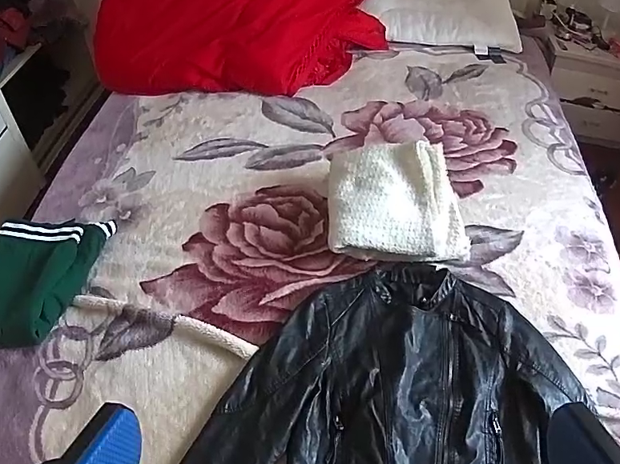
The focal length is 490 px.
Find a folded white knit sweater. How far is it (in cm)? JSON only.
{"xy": [396, 202], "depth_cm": 87.0}
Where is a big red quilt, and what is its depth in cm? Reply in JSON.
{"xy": [235, 2], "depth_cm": 117.2}
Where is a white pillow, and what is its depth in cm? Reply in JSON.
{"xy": [448, 10], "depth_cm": 142.7}
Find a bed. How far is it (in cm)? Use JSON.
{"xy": [147, 166], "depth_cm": 107.5}
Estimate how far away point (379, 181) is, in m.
0.887
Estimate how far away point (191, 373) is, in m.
0.779
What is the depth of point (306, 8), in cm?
121.8
